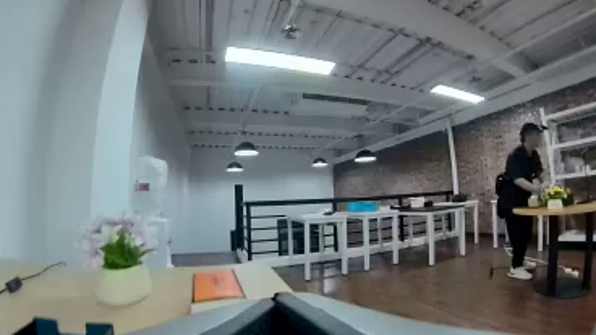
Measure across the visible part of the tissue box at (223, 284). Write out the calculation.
Physical size ≈ 7.9 cm
Opposite edges: (193, 288), (240, 283)
Size in pixels = sqrt((240 - 193)^2 + (288 - 283)^2) = 47 px
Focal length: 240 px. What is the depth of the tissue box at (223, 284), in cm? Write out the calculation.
Depth = focal length * physical size / size in pixels = 240 * 7.9 / 47 = 40.3 cm
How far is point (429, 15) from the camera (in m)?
1.91
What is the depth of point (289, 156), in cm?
489.1
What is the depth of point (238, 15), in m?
2.28
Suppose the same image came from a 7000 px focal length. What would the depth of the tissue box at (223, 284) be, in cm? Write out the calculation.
Depth = focal length * physical size / size in pixels = 7000 * 7.9 / 47 = 1176.6 cm
